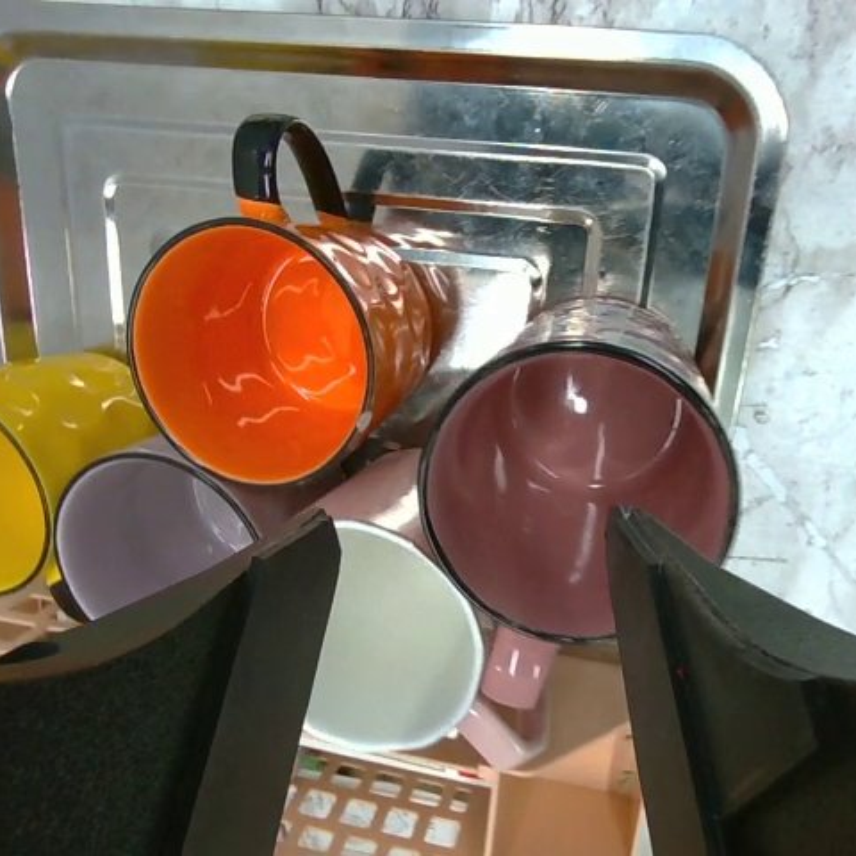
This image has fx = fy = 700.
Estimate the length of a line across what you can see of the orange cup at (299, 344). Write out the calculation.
Real size ≈ 8.5 cm
Edge pixels: (186, 231), (379, 424)
Apparent size = √((379 − 186)² + (424 − 231)²) = 273 px
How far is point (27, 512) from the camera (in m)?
0.322
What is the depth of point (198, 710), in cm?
8.2
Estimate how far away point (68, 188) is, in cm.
31.4
